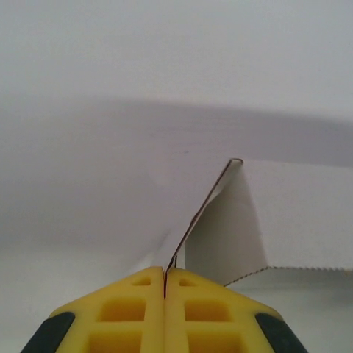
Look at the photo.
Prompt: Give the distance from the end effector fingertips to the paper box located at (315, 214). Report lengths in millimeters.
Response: 54 mm, roughly.

